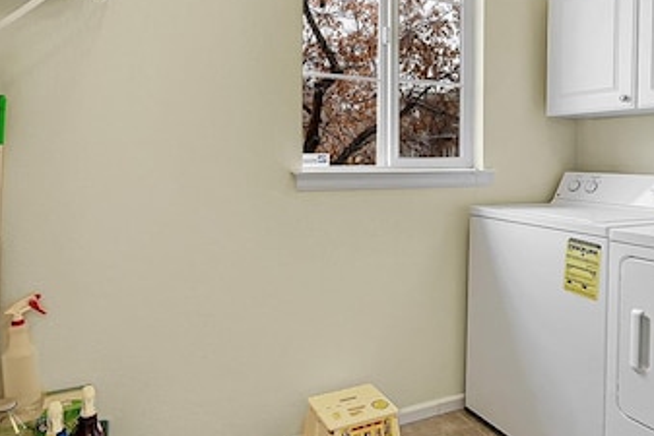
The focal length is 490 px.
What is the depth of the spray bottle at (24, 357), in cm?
143.6
